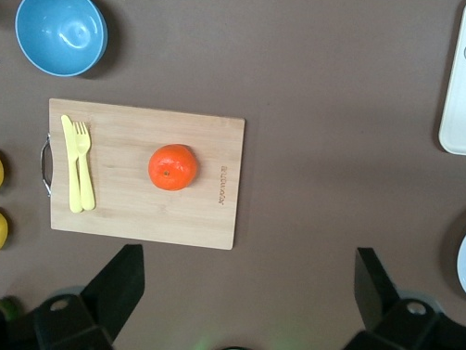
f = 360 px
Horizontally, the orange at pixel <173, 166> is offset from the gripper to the left.
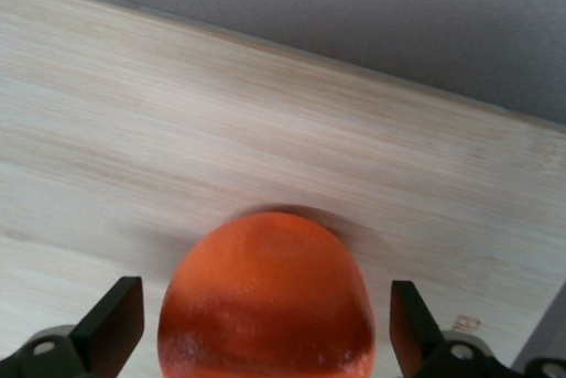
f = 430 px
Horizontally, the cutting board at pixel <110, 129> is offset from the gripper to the left.
